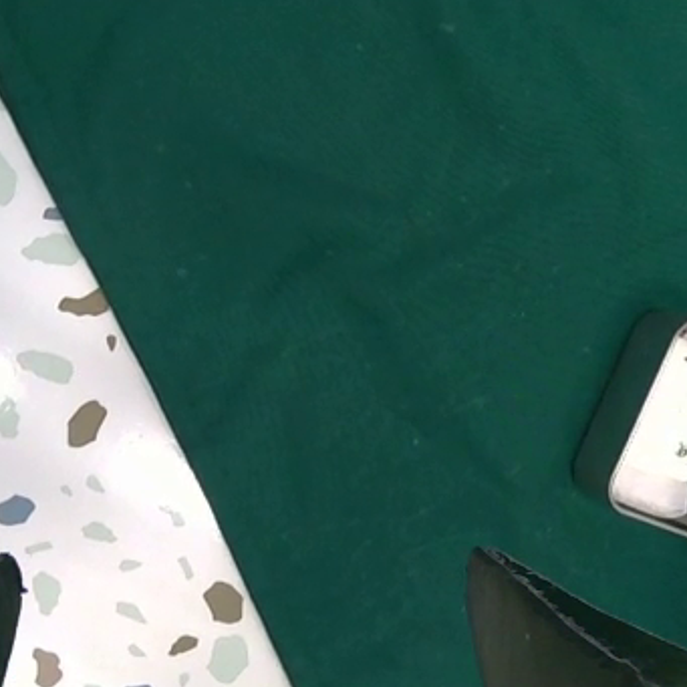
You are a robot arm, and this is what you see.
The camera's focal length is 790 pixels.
what is distance of the cloth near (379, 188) to the camera
=> The range from the camera to the cloth is 305 mm.
Based on this wrist cam shot, is the cloth left of where the TCP is now? Answer yes or no.
=> No
